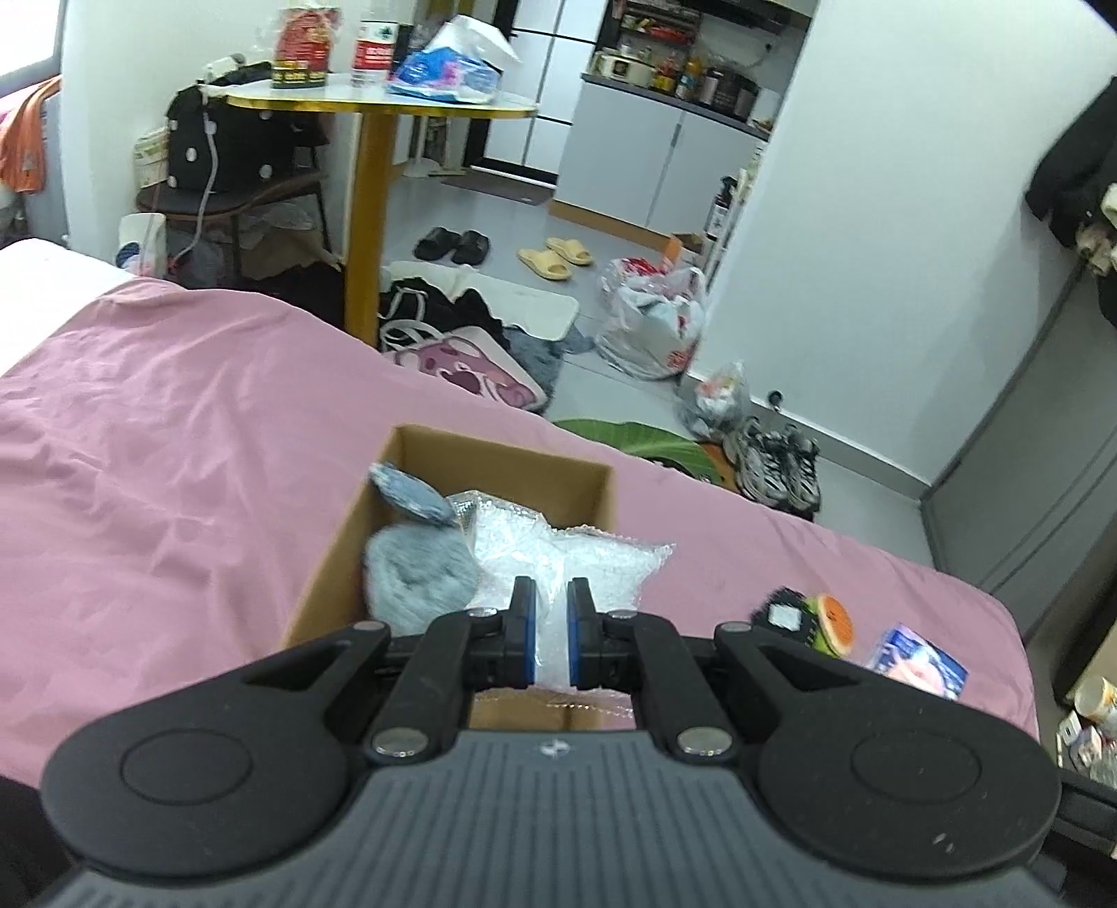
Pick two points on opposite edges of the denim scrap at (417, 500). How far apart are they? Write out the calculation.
True size ≈ 5.6 cm
Endpoints: (369, 476), (454, 519)
Size in the image = √((454 - 369)² + (519 - 476)²) = 95 px
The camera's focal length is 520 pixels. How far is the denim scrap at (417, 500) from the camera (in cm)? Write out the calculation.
Distance = focal length · true size / size in the image = 520 · 5.6 / 95 = 30.7 cm
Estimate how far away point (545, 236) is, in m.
2.142
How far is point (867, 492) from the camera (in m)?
1.360
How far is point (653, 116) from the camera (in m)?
1.921
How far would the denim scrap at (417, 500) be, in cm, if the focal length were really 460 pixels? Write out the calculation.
Distance = focal length · true size / size in the image = 460 · 5.6 / 95 = 27.1 cm
